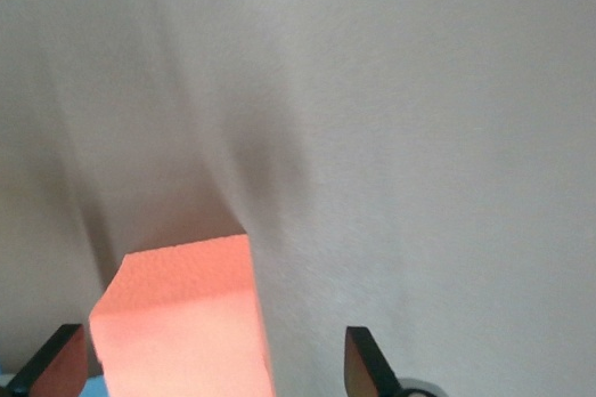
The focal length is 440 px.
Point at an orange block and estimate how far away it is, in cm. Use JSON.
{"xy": [177, 327], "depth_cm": 14.0}
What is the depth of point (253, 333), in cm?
14.1
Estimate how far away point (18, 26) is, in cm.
18.5
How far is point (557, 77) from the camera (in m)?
0.20
